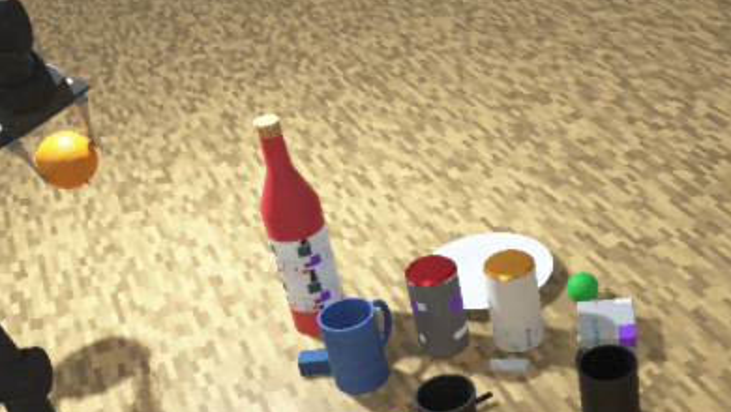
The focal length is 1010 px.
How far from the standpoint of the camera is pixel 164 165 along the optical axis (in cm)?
195.4

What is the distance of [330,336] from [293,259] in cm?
14.6

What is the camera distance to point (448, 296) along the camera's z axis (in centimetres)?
124.6

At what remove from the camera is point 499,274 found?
3.988ft

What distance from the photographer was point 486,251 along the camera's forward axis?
1477 mm

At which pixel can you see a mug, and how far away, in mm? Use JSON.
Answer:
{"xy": [357, 345], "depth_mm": 1226}

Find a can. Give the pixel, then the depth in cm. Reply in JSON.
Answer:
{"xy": [514, 300], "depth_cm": 122.4}

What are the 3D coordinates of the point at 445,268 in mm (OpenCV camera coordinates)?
(97, 77, 1249)

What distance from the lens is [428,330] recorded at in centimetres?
127.0

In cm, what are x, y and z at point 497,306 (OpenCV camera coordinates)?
(16.1, 12.3, 123.8)

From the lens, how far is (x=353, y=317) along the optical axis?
4.217 ft

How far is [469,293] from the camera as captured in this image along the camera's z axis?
4.597 ft

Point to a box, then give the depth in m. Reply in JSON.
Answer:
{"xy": [608, 323], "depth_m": 1.235}

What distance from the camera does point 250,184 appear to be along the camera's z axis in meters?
1.82
